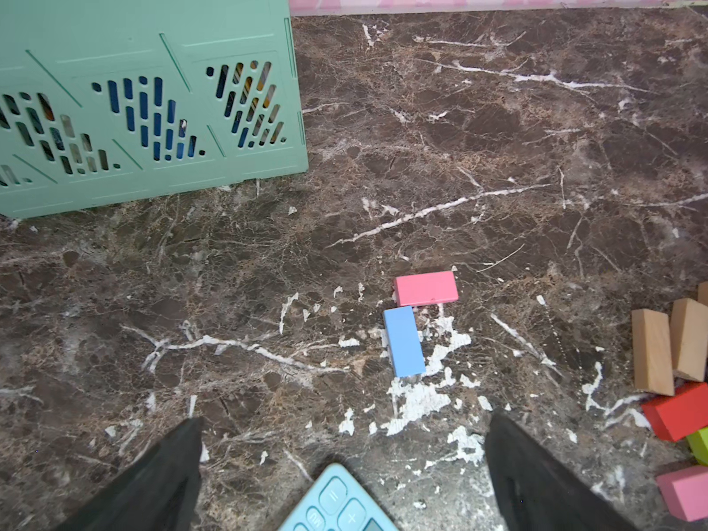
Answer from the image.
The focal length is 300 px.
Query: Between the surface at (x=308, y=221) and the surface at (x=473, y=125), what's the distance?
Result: Approx. 240 mm.
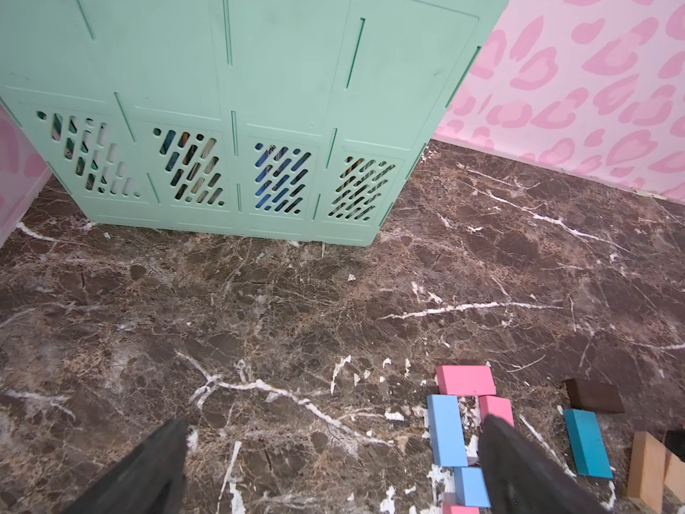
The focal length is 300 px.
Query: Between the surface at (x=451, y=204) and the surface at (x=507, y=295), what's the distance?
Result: Approx. 149 mm.
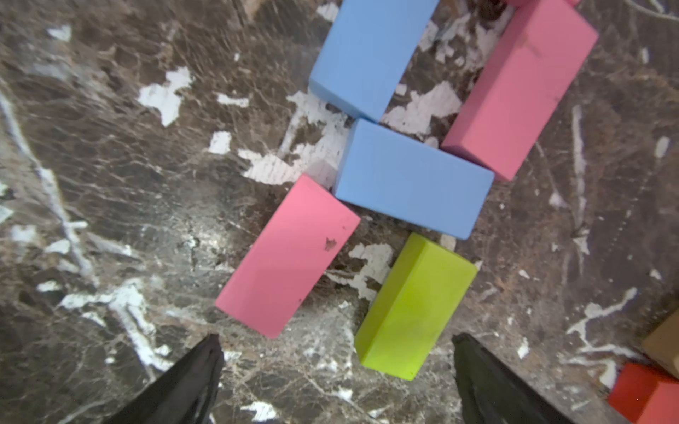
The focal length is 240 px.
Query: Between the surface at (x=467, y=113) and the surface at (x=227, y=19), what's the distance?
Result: Approx. 98 mm.
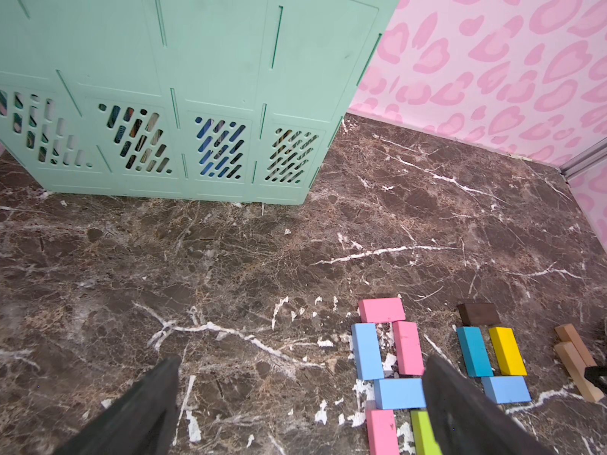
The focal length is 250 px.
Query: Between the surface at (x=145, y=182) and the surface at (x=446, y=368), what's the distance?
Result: Approx. 348 mm.
